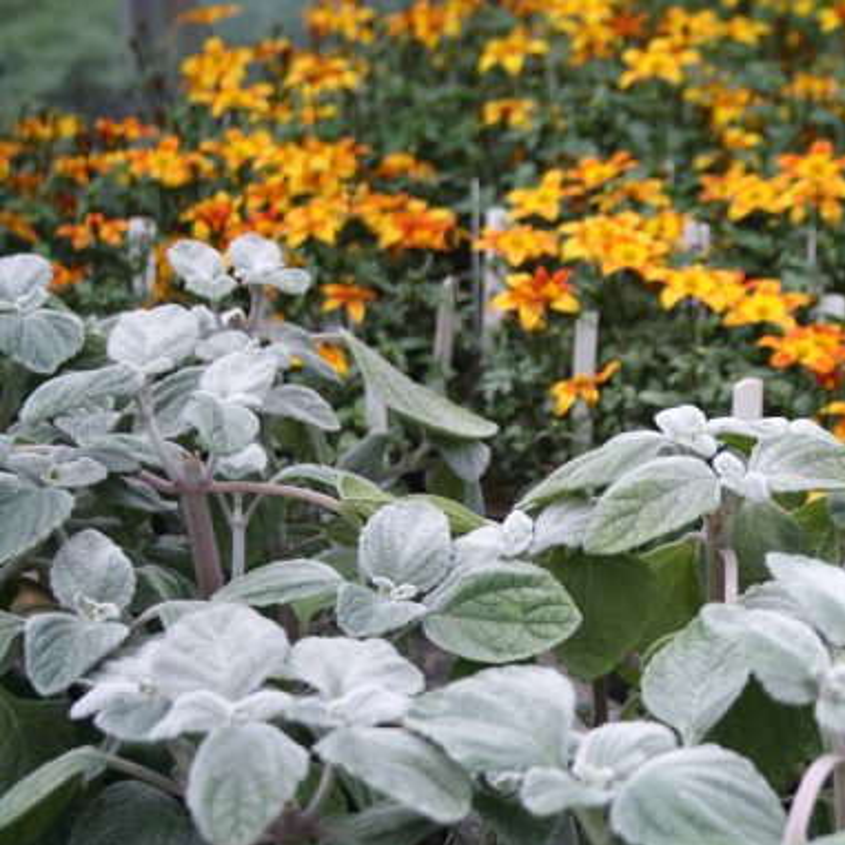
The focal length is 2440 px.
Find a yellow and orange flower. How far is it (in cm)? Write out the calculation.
Pixel: (537, 296)
Endpoints: (491, 304), (571, 291)
Size in pixels = √((571 − 491)² + (304 − 291)²) = 81 px
Physical size ≈ 4.4 cm
Distance from the camera = focal length × physical size ÷ size in pixels = 2440 × 4.4 ÷ 81 = 132.5 cm
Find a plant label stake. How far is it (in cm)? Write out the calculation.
Pixel: (584, 369)
Endpoints: (579, 451), (586, 311)
Size in pixels = √((586 − 579)² + (451 − 311)²) = 140 px
Physical size ≈ 7.7 cm
Distance from the camera = focal length × physical size ÷ size in pixels = 2440 × 7.7 ÷ 140 = 134.2 cm
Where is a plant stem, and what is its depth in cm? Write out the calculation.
Pixel: (200, 526)
Endpoints: (187, 460), (211, 595)
Size in pixels = √((211 − 187)² + (595 − 460)²) = 137 px
Physical size ≈ 5.2 cm
Distance from the camera = focal length × physical size ÷ size in pixels = 2440 × 5.2 ÷ 137 = 92.6 cm
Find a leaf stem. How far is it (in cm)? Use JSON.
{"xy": [808, 799], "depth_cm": 72.3}
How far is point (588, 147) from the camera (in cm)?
165.0
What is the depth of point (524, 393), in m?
1.365
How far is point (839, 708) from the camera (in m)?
0.731
